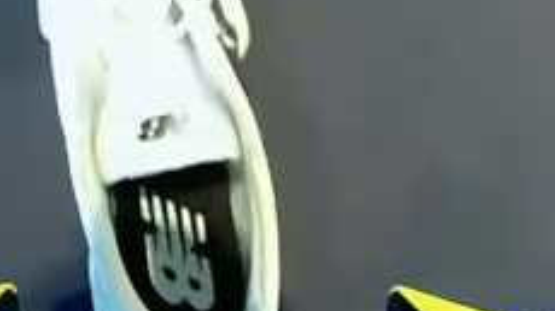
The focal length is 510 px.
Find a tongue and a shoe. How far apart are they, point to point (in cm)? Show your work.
Tongue: at (162, 121), depth ≈ 18.9 cm
Shoe: at (141, 18), depth ≈ 20.8 cm
Gap in the image plane ≈ 4.4 cm
Depth gap = 20.8 − 18.9 = 1.9 cm
Total distance = √(gap in the image plane² + depth gap²) = √(4.4² + 1.9²) = 4.8 cm
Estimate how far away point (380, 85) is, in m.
0.300
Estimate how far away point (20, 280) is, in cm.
25.3
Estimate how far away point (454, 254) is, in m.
0.280
